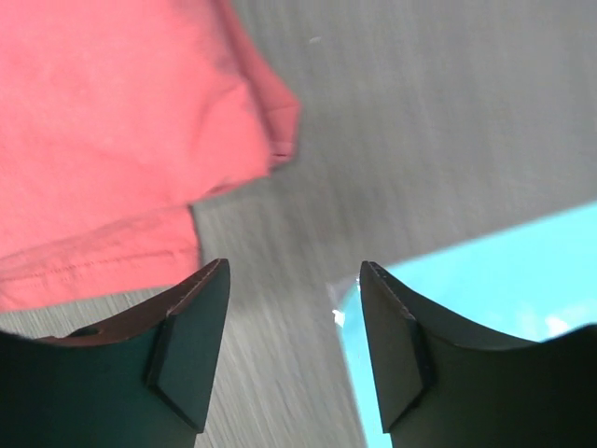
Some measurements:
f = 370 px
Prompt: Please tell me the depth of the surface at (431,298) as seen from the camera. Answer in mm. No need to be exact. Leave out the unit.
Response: 253

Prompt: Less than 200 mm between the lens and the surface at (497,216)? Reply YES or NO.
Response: NO.

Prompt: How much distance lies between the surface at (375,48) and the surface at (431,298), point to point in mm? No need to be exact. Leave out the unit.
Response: 169

